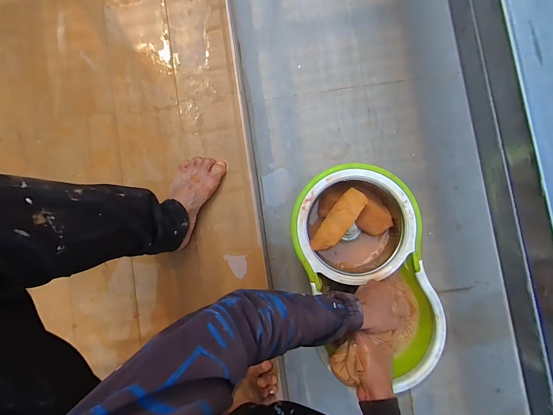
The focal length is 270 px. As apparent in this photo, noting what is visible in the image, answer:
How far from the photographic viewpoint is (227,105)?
63.2cm

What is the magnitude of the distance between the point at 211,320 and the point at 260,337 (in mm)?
77

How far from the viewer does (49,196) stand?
316 mm

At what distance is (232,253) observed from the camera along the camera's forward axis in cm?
61.5

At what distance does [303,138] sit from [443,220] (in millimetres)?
456

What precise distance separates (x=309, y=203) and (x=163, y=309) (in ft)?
1.341

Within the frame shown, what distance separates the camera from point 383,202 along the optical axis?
59.6 cm

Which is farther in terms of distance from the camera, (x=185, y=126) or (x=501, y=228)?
(x=185, y=126)

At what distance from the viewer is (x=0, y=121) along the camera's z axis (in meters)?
0.645

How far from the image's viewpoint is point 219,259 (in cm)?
61.4

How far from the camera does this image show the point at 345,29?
79.3cm

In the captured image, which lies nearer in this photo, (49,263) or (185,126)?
(49,263)

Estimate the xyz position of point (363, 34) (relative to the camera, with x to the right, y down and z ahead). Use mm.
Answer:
(262, -525, 823)

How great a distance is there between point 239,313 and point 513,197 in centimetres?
41.0

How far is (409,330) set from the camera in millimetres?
586

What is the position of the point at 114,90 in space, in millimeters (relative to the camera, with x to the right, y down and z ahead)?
(-382, -275, 640)

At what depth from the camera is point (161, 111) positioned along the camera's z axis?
2.089 feet

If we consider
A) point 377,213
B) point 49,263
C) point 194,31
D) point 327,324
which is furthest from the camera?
point 194,31

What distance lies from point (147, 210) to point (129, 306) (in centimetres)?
31.1

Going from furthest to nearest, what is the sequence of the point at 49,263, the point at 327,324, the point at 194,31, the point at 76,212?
the point at 194,31, the point at 327,324, the point at 76,212, the point at 49,263

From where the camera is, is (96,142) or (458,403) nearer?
(96,142)

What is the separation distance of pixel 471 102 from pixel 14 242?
0.623 metres

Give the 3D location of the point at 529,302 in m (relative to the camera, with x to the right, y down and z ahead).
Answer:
(0.355, 0.133, 0.381)
